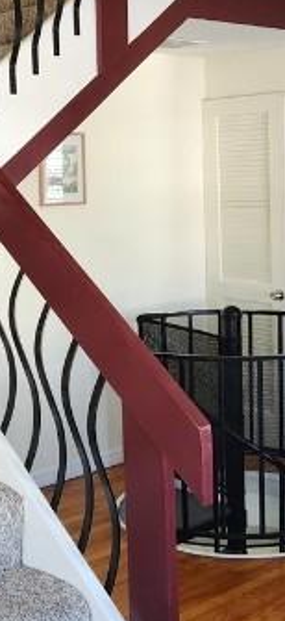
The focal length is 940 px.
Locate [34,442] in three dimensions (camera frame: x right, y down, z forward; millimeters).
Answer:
(-258, 311, 2238)

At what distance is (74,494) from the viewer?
16.6ft

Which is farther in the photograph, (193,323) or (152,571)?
(193,323)

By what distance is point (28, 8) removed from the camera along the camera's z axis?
12.4ft

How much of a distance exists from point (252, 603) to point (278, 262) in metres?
2.28

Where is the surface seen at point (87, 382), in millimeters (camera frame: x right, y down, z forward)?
(-305, 399, 5236)

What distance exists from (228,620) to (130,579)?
1624 millimetres

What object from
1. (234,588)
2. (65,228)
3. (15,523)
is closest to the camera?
(15,523)

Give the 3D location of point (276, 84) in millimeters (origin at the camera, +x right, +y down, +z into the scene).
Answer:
(757, -1277, 5286)

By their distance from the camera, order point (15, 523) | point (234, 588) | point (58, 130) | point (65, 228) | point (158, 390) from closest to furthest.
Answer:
1. point (158, 390)
2. point (15, 523)
3. point (58, 130)
4. point (234, 588)
5. point (65, 228)

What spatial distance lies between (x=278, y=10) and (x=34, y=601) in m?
2.80

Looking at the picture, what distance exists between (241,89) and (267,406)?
185 centimetres

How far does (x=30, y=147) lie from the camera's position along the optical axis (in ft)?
10.3

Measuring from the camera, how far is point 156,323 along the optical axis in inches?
197

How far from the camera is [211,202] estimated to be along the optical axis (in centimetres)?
576

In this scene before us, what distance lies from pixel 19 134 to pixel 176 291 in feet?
9.07

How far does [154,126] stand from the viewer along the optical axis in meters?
5.45

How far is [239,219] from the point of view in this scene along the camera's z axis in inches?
222

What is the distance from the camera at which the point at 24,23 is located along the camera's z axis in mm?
3616

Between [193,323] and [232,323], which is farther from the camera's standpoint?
[193,323]

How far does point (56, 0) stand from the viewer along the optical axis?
11.5ft

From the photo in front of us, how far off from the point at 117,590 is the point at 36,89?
6.37ft

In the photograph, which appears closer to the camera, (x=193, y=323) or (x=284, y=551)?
(x=284, y=551)
